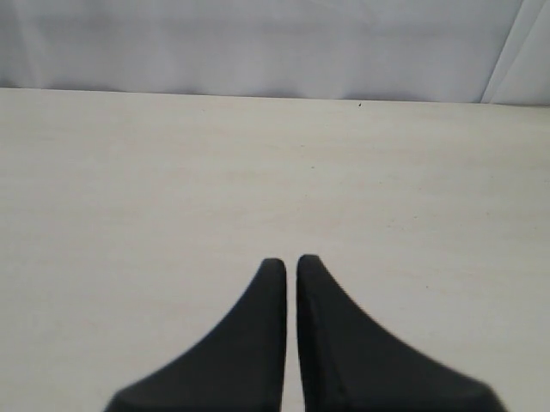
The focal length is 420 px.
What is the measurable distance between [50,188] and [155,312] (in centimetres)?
23.1

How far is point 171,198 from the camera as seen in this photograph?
1.524 feet

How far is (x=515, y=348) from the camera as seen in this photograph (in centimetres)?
31.7

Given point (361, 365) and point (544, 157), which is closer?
point (361, 365)

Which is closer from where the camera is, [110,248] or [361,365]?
[361,365]

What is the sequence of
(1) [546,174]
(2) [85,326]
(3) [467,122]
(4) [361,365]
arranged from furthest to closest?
(3) [467,122], (1) [546,174], (2) [85,326], (4) [361,365]

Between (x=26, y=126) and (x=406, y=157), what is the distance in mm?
522

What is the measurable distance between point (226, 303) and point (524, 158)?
433 mm

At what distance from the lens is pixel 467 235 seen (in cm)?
42.1

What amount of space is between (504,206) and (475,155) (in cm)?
10.6

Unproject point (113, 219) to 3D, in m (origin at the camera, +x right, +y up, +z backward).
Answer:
(-0.163, -0.031, -0.433)

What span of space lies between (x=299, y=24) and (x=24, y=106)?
0.44 meters

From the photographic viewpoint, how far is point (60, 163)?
1.710 ft

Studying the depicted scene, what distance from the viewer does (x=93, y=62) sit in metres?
0.69

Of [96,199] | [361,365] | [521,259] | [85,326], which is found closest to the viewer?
[361,365]

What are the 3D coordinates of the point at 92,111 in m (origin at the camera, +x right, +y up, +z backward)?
(-0.277, 0.119, -0.650)

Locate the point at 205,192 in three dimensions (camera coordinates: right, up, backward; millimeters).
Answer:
(-77, -4, -476)

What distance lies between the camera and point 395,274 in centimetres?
37.6

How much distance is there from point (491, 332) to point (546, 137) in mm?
387

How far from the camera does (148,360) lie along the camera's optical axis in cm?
30.3

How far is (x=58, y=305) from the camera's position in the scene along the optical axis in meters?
0.34

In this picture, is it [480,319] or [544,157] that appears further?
[544,157]

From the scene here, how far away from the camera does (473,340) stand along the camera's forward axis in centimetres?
32.1
